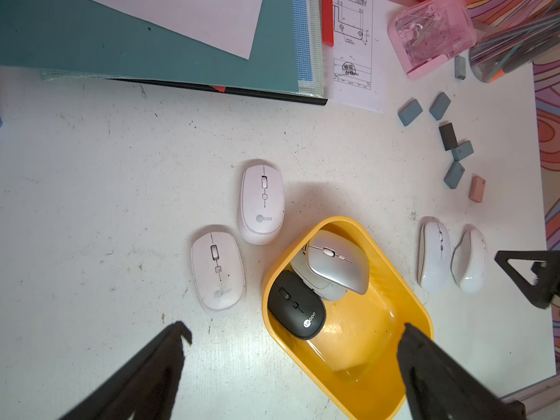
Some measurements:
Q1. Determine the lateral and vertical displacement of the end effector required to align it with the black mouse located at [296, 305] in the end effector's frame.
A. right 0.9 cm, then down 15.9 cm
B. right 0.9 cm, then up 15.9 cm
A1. A. right 0.9 cm, then down 15.9 cm

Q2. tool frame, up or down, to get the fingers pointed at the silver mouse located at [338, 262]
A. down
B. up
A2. A. down

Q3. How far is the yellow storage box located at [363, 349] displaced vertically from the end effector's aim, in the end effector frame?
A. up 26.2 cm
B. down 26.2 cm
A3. B. down 26.2 cm

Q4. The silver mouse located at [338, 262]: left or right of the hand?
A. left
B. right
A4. B. right

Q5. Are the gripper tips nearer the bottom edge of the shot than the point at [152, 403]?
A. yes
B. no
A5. B. no

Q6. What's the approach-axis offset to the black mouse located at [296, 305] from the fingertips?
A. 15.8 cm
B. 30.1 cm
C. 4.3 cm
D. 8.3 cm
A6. A. 15.8 cm

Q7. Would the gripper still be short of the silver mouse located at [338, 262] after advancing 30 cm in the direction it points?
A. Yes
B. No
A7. B. No

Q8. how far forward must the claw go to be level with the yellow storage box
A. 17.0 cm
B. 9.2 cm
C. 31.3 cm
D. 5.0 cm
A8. A. 17.0 cm

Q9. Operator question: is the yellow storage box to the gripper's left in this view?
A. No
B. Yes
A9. A. No

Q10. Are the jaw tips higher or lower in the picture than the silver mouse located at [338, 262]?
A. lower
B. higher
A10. A. lower

